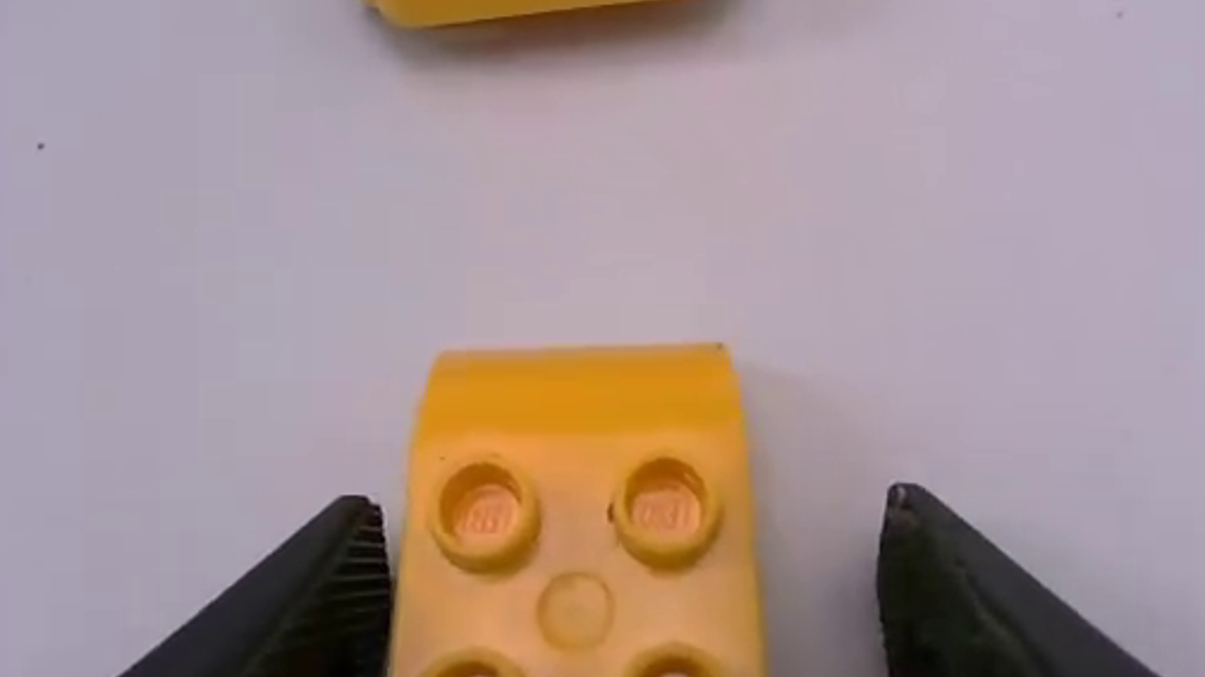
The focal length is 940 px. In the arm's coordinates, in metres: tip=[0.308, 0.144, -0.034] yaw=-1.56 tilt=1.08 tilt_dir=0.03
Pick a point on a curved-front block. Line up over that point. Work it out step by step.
Curved-front block: at (575, 575)
Spot straight below the gripper: (628, 544)
Offset right in the picture ≈ -0.004 m
Offset up in the picture ≈ -0.007 m
Picture right, in the arm's axes = (cos(yaw), sin(yaw)) = (cos(-1.56), sin(-1.56)) = (0.011, -1.000)
Picture up, in the arm's axes = (-sin(yaw), cos(yaw)) = (1.000, 0.011)
Move = offset right × picture right + offset up × picture up = -0.004 × (0.011, -1.000) + (-0.007) × (1.000, 0.011) = (-0.007, 0.004) m
New position = tip + move = (0.308, 0.144) + (-0.007, 0.004) = (0.301, 0.148) m
Distance to move = √((-0.007)² + 0.004²) = 0.008 m
Already lined up (within 0.02 m)? 0.008 < 0.02, so yes
